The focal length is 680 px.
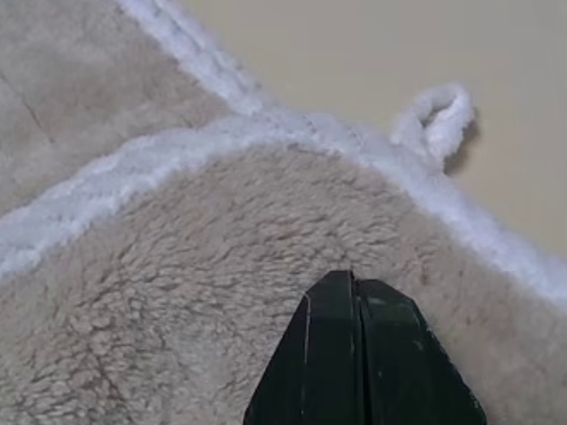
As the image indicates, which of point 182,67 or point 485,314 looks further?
point 182,67

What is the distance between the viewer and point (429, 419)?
0.08m

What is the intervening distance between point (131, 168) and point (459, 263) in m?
0.07

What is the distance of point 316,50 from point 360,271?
0.320ft

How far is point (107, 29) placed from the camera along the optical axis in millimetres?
187

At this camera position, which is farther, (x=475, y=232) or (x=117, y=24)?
(x=117, y=24)

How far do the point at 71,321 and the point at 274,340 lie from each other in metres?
0.04

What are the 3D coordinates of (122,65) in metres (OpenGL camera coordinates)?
(-0.042, 0.038, -0.177)

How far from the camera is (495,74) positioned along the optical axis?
0.643ft

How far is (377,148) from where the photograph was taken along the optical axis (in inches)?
5.79

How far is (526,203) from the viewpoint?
164mm

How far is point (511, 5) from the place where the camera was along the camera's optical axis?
0.709ft

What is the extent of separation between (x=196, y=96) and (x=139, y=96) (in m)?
0.01

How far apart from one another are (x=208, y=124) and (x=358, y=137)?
0.116ft

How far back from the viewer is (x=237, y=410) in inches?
4.64

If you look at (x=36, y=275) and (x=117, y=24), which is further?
(x=117, y=24)

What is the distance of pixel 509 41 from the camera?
205mm

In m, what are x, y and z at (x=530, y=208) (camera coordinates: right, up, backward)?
(0.060, 0.001, -0.163)

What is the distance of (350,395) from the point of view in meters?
0.09

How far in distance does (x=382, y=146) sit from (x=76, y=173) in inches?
2.69

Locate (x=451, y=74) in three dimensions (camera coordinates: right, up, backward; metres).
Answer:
(0.049, 0.040, -0.196)
